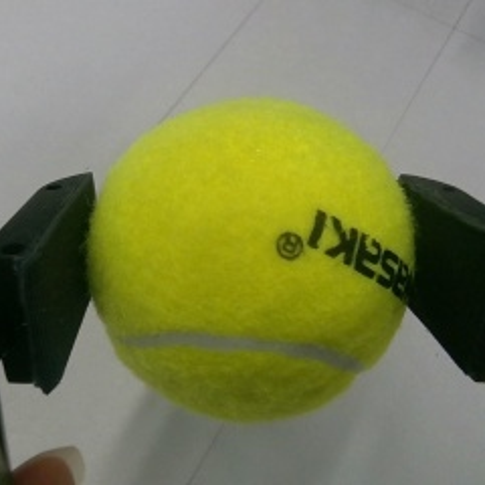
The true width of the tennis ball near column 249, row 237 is 7 centimeters.
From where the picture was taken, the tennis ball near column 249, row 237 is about 8 centimeters away.
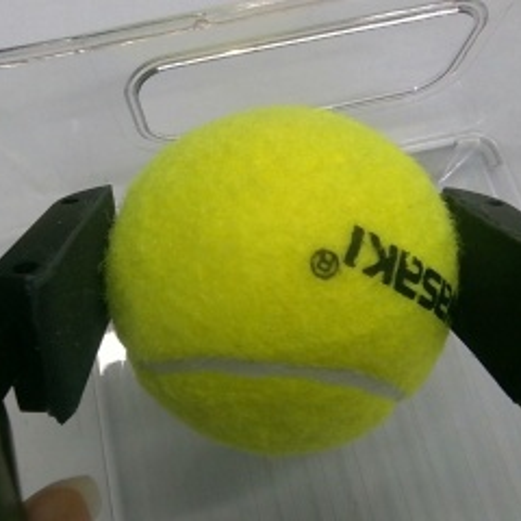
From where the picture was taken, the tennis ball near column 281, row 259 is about 8 centimeters away.
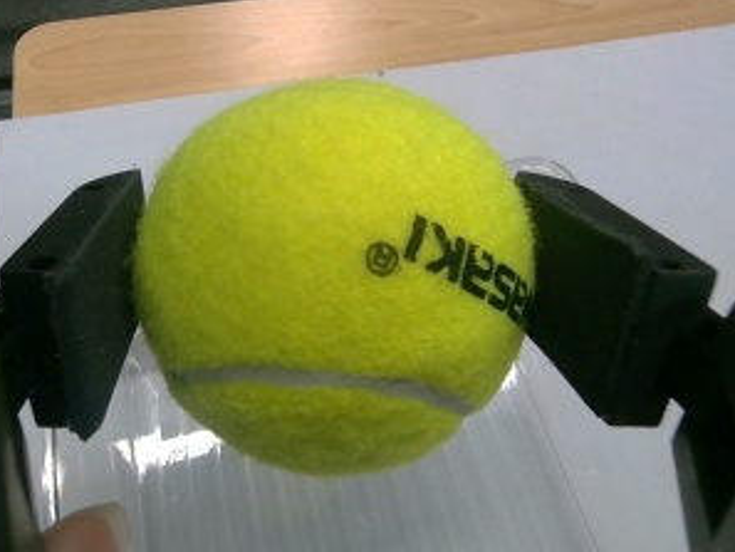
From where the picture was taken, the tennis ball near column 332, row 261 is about 8 centimeters away.
